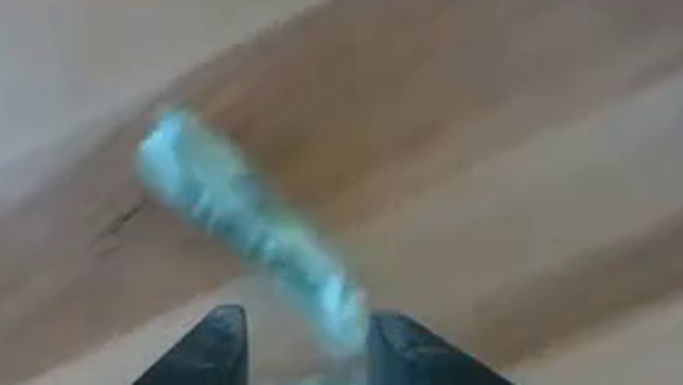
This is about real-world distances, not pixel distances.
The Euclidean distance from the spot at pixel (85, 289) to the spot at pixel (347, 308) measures six centimetres.
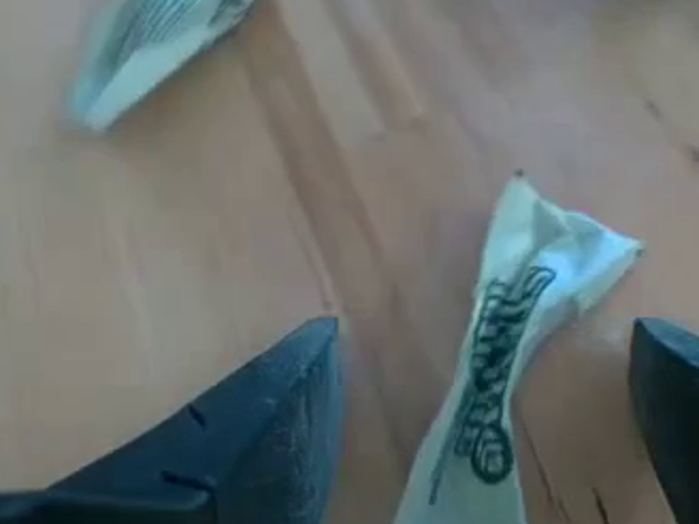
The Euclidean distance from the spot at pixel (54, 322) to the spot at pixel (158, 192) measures three centimetres.
